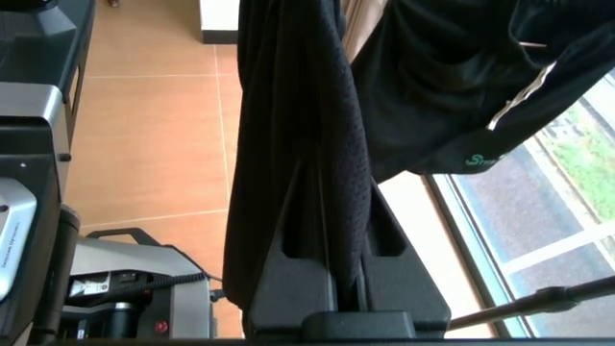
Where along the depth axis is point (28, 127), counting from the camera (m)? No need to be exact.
Somewhere near 0.34 metres.
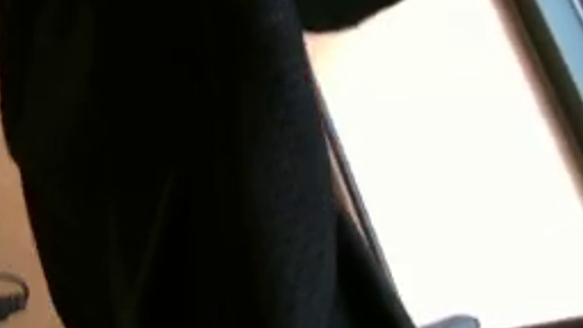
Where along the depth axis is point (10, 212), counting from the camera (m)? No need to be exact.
Somewhere near 1.16 metres.
